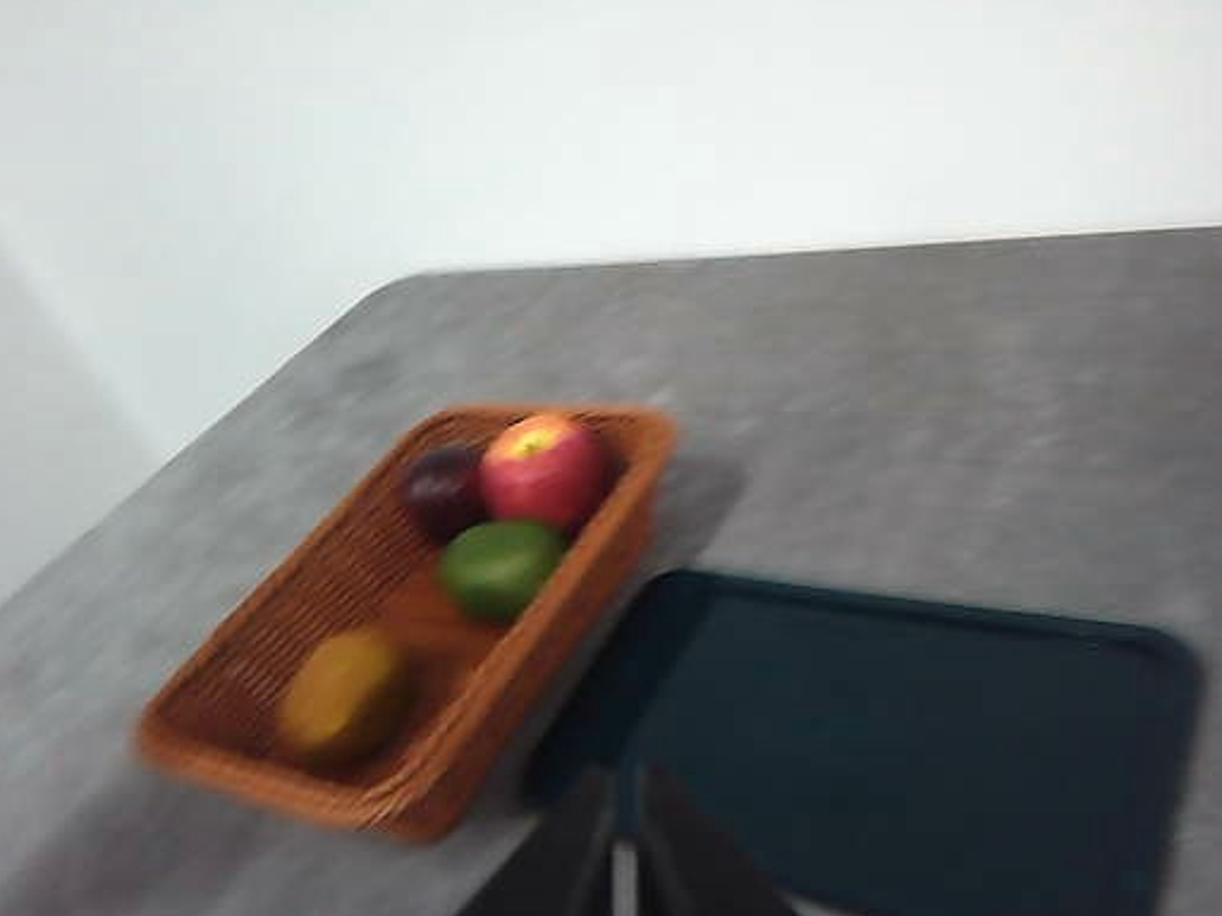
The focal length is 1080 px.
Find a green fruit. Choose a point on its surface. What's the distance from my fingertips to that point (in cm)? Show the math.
Where the fingertips would meet: pixel (628, 801), depth ≈ 12.3 cm
Green fruit: pixel (496, 563), depth ≈ 55.3 cm
Ahead = object depth - fingertip depth = 55.3 - 12.3 = 43.0 cm
Right of the fingertips ≈ -6.5 cm
Down from the fingertips ≈ -1.9 cm
Total distance = √(ahead² + right² + down²) = √(43.0² + (-6.5)² + (-1.9)²) = 43.5 cm
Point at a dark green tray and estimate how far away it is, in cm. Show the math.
Location: (960, 773)
Edges: (575, 695), (1171, 814)
Apparent span = √((1171 - 575)² + (814 - 695)²) = 608 px
True span ≈ 26.6 cm
Distance from the camera = focal length · true span / apparent span = 1080 · 26.6 / 608 = 47.2 cm
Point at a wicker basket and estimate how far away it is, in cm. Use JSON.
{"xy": [364, 570], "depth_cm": 63.2}
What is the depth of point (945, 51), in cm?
69.4
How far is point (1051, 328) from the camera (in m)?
0.655
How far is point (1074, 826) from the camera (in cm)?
40.3
